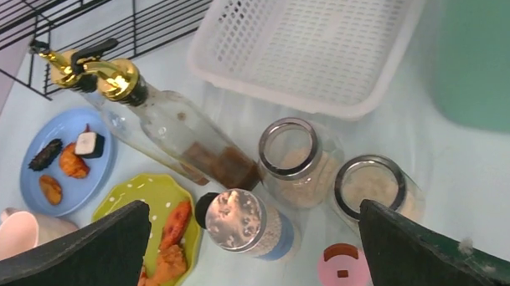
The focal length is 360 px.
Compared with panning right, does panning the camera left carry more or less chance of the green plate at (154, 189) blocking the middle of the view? More.
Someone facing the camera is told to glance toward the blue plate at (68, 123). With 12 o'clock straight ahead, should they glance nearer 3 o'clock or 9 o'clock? 3 o'clock.
